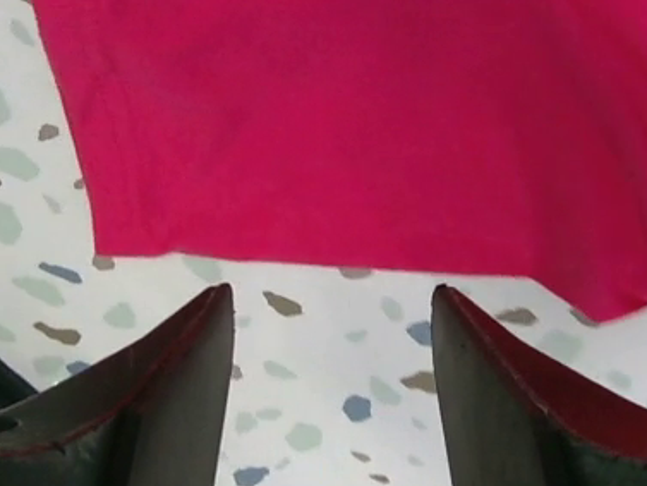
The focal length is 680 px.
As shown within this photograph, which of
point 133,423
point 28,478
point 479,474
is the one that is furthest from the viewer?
point 479,474

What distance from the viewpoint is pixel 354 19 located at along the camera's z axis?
174 mm

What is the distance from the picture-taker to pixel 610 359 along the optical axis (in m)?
0.238

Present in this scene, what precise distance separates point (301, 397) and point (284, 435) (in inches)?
1.04

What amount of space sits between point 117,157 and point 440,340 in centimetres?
12.2

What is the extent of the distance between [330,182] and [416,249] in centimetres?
3.6

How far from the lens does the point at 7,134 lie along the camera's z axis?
0.218m

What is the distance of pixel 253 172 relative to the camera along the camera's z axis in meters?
0.207

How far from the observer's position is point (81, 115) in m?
0.206

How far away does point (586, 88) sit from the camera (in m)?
0.175

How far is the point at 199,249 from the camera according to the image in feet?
0.762

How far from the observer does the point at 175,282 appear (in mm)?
247

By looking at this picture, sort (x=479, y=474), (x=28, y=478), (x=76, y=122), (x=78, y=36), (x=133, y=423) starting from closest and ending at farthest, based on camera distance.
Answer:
(x=28, y=478) < (x=133, y=423) < (x=479, y=474) < (x=78, y=36) < (x=76, y=122)

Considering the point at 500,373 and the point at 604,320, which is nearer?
the point at 500,373

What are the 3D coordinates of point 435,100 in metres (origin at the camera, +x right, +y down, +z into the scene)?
(0.031, -0.039, 0.184)

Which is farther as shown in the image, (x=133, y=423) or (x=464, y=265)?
(x=464, y=265)

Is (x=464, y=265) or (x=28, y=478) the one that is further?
(x=464, y=265)

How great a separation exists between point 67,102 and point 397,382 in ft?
0.505

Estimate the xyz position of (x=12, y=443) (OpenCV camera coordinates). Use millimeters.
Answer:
(-30, 19, 65)

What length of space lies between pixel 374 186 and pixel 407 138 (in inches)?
0.75

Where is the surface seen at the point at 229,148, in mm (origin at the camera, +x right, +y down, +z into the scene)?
(-28, -29, 204)

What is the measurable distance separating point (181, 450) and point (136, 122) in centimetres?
12.4

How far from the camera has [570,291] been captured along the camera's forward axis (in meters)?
0.214
